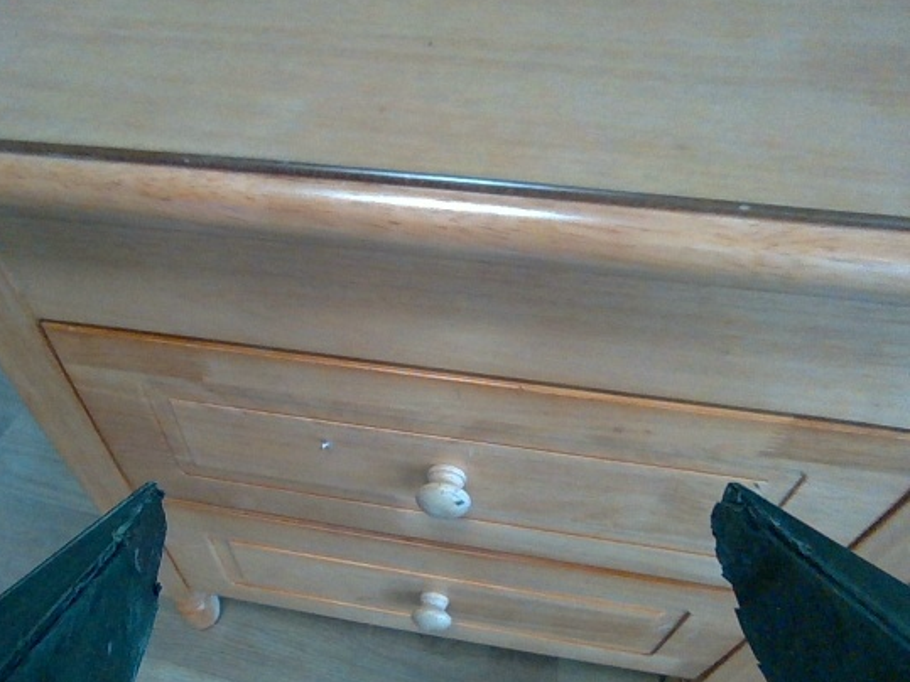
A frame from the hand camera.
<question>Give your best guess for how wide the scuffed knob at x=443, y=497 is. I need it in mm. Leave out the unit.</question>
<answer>21</answer>
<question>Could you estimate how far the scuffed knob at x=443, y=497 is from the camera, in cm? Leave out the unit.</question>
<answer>30</answer>
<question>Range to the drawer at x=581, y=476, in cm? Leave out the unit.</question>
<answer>30</answer>
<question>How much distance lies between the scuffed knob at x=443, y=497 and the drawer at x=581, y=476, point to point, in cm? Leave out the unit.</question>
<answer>6</answer>
